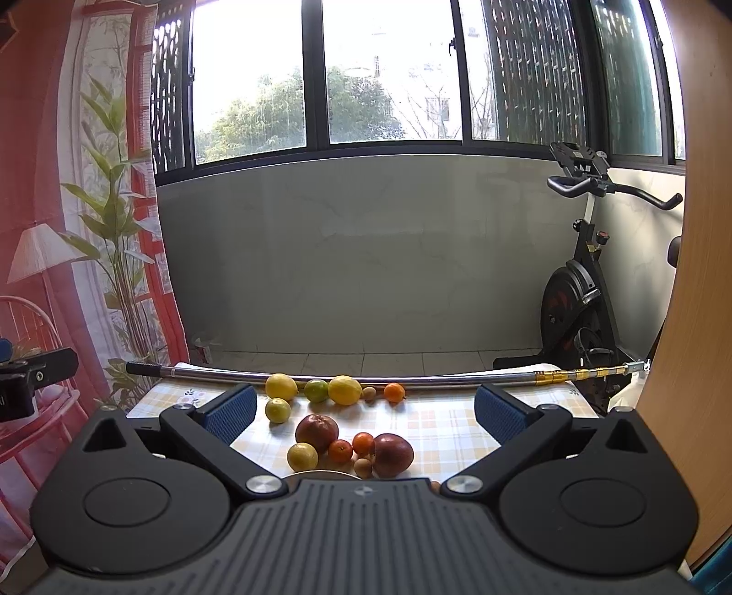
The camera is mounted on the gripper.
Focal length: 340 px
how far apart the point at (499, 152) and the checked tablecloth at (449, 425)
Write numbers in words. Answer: One hundred thirty-six centimetres.
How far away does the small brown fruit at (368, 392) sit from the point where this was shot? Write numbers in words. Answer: Sixty-four centimetres.
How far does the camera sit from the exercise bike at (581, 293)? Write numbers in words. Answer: One hundred twelve centimetres.
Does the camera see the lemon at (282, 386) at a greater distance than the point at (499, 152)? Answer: Nope.
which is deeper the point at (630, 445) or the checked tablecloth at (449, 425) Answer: The checked tablecloth at (449, 425).
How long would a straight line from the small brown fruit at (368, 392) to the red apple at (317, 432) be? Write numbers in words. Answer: Seventeen centimetres.
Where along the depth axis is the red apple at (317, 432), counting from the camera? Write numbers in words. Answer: Fifty centimetres.
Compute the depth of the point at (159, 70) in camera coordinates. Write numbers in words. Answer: One hundred fifty-one centimetres.
